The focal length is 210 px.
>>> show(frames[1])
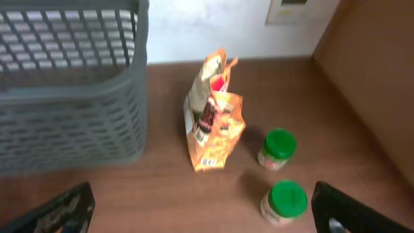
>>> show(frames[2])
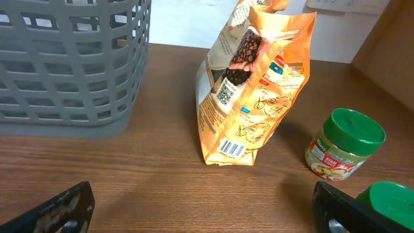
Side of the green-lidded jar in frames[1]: right.
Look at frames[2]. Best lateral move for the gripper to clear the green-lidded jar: left.
